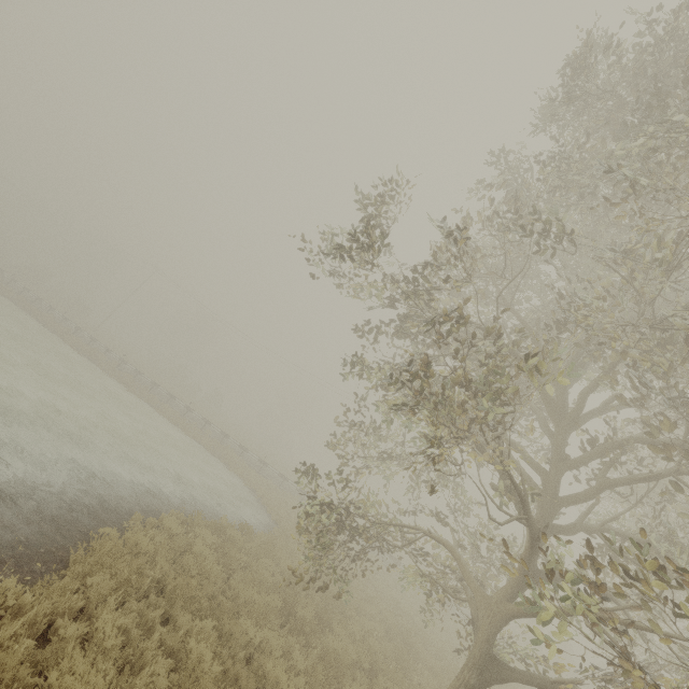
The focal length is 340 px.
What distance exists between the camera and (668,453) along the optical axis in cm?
549

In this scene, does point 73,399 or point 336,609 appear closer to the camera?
point 336,609

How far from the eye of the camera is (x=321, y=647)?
8422mm

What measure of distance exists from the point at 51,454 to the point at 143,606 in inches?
242

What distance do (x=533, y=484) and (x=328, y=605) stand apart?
24.8 feet

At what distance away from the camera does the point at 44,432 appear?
10875mm

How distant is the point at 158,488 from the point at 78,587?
731 cm

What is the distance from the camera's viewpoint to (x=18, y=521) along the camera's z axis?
21.1ft

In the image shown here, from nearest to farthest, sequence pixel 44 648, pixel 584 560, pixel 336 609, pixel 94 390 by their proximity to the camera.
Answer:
1. pixel 584 560
2. pixel 44 648
3. pixel 336 609
4. pixel 94 390

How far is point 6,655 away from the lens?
13.0 feet

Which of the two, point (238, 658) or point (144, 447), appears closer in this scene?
point (238, 658)

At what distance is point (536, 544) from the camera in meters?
6.48

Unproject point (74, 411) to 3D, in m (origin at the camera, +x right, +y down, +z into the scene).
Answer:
(-11.55, 2.88, 14.75)

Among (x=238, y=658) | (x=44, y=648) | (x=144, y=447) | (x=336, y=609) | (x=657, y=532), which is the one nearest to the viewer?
(x=44, y=648)

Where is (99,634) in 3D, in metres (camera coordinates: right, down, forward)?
(-3.26, 3.87, 4.59)

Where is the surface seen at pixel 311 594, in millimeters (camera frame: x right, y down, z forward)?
(-972, 7413, 10203)

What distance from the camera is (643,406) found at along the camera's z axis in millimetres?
6309

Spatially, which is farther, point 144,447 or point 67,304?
point 67,304

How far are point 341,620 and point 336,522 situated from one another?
409cm

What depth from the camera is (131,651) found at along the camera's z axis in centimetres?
509

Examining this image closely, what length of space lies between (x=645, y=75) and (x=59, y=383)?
2409cm
